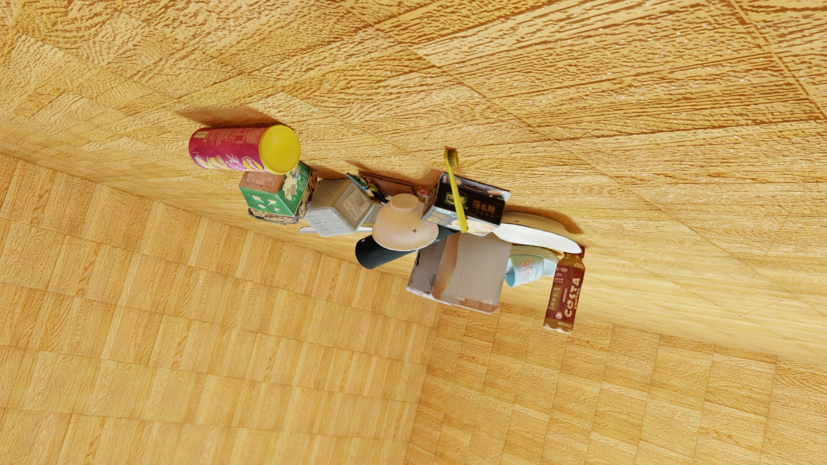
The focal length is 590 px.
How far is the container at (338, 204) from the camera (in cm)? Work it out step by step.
Endpoints: (307, 207), (372, 207)
Real size ≈ 12.6 cm
Apparent size = 372 - 307 = 65 px
Depth = focal length · real size / apparent size = 590 · 12.6 / 65 = 114.4 cm
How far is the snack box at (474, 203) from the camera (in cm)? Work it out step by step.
Endpoints: (427, 196), (501, 218)
Real size ≈ 12.3 cm
Apparent size = √((501 - 427)² + (218 - 196)²) = 77 px
Depth = focal length · real size / apparent size = 590 · 12.3 / 77 = 94.2 cm
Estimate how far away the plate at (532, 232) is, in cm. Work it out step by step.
Endpoints: (492, 231), (580, 247)
Real size ≈ 16.0 cm
Apparent size = √((580 - 492)² + (247 - 231)²) = 89 px
Depth = focal length · real size / apparent size = 590 · 16.0 / 89 = 106.1 cm
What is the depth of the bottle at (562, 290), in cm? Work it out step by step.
Endpoints: (582, 246), (562, 332)
Real size ≈ 17.5 cm
Apparent size = √((582 - 562)² + (332 - 246)²) = 88 px
Depth = focal length · real size / apparent size = 590 · 17.5 / 88 = 117.3 cm
